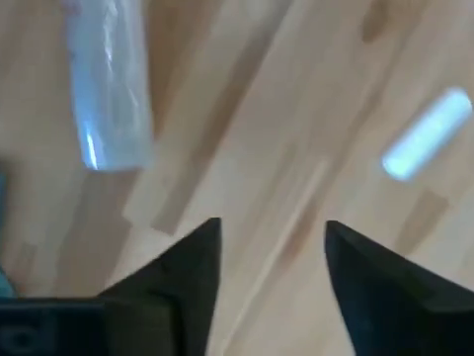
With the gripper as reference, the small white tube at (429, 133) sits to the right.
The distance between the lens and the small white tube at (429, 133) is 258 mm.
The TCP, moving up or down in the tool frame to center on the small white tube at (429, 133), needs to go 3 mm up.
